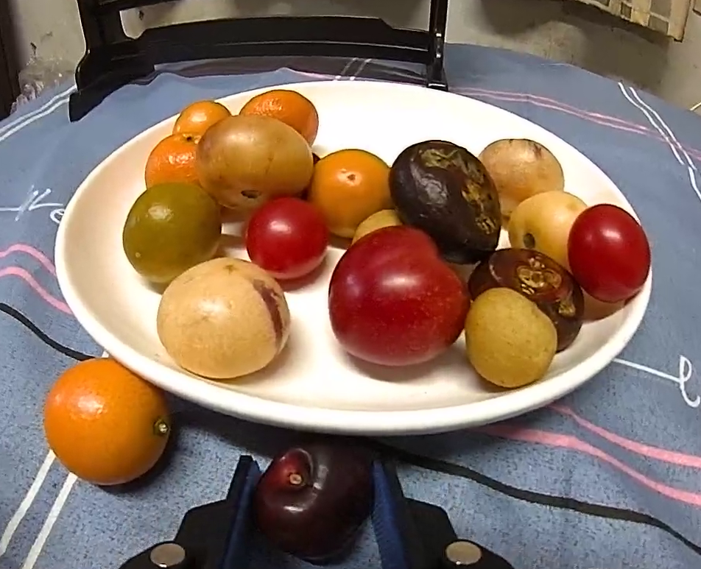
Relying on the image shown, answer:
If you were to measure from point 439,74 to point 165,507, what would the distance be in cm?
35.1

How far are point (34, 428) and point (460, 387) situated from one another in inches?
5.82

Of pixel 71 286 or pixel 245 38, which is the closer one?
pixel 71 286

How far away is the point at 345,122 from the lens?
27.2 cm

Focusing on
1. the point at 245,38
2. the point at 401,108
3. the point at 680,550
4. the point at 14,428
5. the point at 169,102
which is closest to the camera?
the point at 680,550

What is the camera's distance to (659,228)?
0.734 ft

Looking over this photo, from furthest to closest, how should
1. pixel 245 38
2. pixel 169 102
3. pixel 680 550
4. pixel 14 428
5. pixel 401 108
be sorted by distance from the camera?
pixel 245 38, pixel 169 102, pixel 401 108, pixel 14 428, pixel 680 550

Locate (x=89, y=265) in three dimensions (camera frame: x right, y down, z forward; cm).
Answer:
(-9.9, -1.0, 15.3)

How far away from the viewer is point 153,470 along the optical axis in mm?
121

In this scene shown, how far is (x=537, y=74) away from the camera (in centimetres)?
42.3

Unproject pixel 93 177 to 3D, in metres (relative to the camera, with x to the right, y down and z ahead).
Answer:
(-0.123, -0.057, 0.191)

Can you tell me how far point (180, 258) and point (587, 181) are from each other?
0.194 m

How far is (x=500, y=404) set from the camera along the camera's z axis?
3.93 inches

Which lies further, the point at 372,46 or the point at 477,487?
the point at 372,46

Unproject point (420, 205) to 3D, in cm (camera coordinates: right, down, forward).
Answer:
(2.3, -2.6, 14.6)

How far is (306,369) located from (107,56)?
446 mm

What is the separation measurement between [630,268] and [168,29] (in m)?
0.454

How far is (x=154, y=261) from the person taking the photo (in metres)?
0.154

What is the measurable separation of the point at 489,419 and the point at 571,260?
7.3 centimetres

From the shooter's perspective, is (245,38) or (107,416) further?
(245,38)

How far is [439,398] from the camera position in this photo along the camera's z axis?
12.9 centimetres

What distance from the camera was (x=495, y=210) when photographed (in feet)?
0.508

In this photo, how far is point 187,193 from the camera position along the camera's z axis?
0.157m
